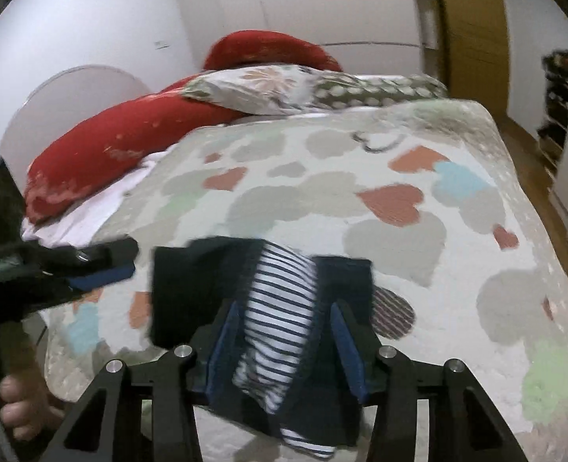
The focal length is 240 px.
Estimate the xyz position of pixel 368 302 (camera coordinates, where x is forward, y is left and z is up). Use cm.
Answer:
(17.8, -6.8, -5.6)

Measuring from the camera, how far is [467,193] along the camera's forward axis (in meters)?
0.268

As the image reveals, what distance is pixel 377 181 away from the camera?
13.22 inches

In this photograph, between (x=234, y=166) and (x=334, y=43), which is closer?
(x=234, y=166)

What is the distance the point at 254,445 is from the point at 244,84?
2.679ft

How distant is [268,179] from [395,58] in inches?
75.99

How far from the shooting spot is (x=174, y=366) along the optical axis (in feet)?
0.206

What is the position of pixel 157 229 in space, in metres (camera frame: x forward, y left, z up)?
(0.365, 0.210, 0.005)

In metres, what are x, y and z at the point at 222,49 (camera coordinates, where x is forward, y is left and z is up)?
(0.629, 0.206, 0.618)

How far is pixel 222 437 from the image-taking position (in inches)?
5.46

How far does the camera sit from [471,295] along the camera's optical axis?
0.582ft

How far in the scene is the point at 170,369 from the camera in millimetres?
61

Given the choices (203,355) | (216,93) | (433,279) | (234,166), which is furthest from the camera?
(216,93)

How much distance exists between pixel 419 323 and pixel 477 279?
0.089 meters

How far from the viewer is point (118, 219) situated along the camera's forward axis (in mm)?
424

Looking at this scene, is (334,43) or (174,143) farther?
(334,43)

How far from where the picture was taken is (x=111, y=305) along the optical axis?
0.846 ft

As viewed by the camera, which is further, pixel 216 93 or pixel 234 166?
pixel 216 93

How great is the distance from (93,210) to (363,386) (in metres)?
0.744

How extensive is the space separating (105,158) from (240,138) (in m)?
0.465

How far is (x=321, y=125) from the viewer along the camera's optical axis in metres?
0.536

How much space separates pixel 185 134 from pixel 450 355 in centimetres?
83.3

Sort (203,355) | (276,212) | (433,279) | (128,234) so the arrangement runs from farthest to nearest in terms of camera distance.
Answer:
(128,234) → (276,212) → (433,279) → (203,355)
